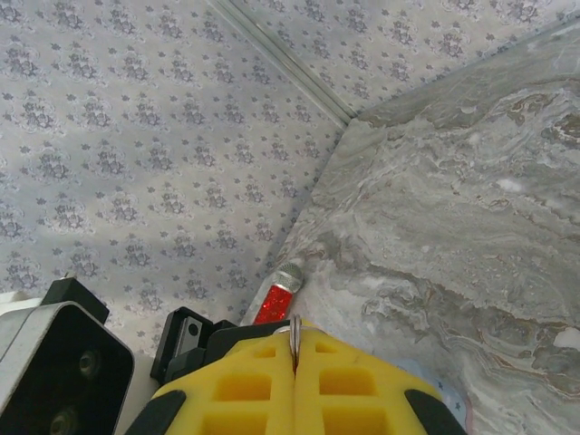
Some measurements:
sensor-to-spot at (484, 405) distance (m):
0.28
depth at the spot at (88, 178) (m):
0.60
camera range to the spot at (395, 256) (m):
0.46
depth reading for the spot at (81, 261) (m):
0.59
farther from viewpoint the spot at (16, 15) vs the spot at (391, 97):
spot at (391, 97)
the spot at (32, 128) z-depth (m):
0.56
